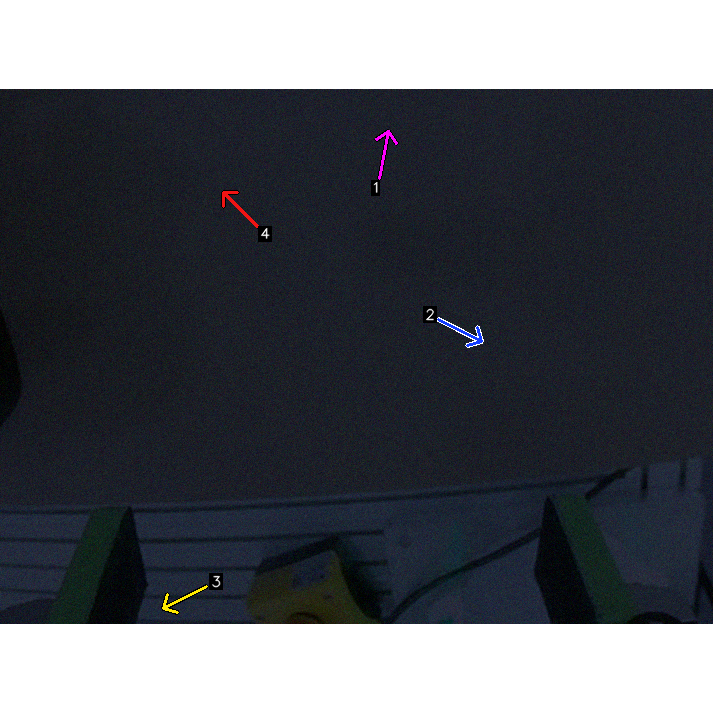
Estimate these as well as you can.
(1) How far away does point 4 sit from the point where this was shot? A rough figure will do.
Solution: 328 millimeters
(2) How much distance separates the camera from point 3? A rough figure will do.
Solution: 622 millimeters
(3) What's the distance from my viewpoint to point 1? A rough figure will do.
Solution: 311 millimeters
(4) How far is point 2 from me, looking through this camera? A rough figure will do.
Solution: 346 millimeters
